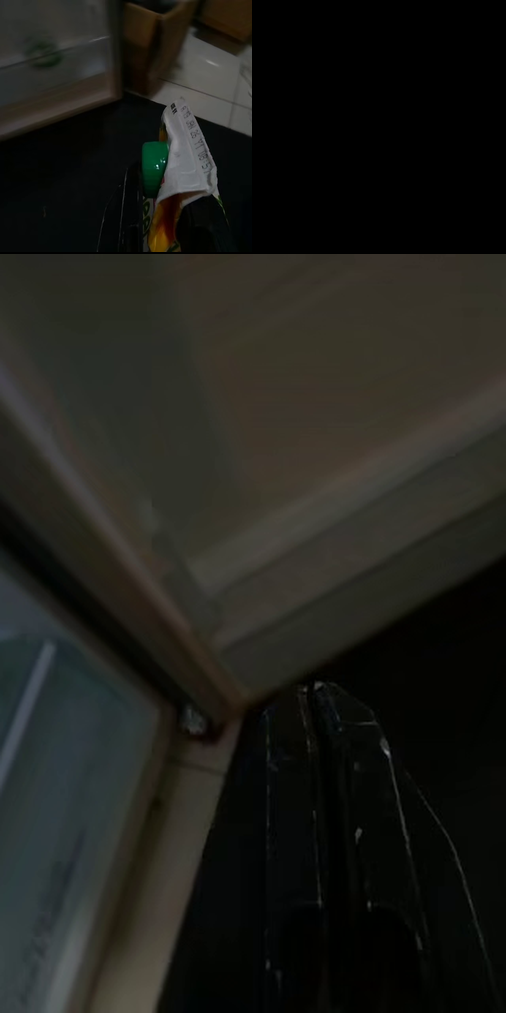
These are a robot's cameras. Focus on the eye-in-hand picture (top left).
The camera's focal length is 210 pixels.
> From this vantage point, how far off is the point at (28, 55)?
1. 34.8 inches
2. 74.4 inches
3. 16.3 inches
3
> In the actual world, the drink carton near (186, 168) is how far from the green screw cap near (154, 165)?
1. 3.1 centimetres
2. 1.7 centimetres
2
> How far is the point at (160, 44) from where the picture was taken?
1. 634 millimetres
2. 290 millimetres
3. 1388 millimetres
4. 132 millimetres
1
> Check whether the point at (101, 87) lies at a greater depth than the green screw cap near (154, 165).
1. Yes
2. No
1
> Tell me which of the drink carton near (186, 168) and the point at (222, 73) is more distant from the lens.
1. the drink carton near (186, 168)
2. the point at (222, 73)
2
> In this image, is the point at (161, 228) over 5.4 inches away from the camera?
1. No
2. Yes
1
